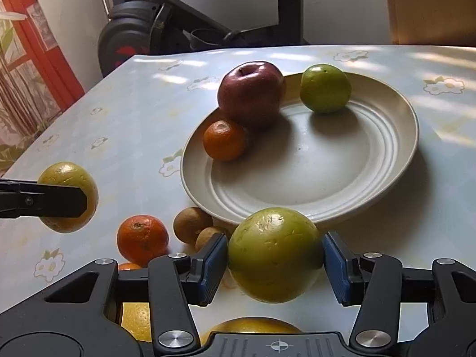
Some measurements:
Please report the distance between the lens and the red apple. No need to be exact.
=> 286 mm.
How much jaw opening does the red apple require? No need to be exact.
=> 57 mm.
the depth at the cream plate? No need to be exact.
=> 265 mm.
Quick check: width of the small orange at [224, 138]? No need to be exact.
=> 38 mm.
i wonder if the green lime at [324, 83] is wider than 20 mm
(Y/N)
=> Y.
